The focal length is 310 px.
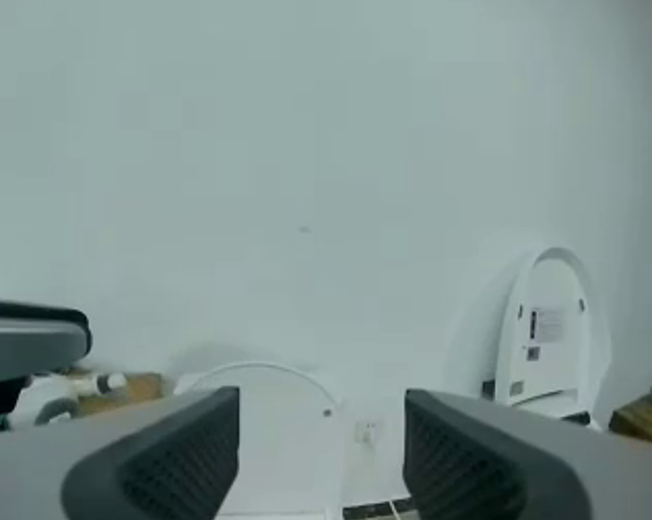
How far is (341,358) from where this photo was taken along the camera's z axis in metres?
0.832

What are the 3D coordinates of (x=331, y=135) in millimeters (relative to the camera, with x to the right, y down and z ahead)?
(14, -305, 723)

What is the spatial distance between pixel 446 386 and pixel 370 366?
10.83 inches

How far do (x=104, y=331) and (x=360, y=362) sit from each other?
698mm

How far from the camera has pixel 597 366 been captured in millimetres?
802

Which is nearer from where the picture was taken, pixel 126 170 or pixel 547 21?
pixel 126 170

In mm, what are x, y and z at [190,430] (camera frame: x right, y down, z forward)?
(-36, 47, 76)

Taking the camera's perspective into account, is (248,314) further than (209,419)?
Yes

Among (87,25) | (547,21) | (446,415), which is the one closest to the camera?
(446,415)

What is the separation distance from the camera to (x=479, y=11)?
0.713 m

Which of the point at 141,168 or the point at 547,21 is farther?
the point at 547,21

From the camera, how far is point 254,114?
0.687m

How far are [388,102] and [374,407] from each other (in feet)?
2.795

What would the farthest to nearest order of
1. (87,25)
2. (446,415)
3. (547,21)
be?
(547,21), (87,25), (446,415)

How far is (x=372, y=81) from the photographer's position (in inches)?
28.08

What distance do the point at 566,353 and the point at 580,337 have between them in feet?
0.251

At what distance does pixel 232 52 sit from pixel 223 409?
2.655ft

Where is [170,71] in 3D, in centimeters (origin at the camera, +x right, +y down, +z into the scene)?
(-38.3, -45.9, 63.4)

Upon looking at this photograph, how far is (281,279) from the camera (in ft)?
2.515

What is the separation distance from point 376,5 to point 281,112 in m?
0.405

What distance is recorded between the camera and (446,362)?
2.928 feet

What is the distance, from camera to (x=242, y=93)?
2.209ft

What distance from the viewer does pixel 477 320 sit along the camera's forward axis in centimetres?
88.4
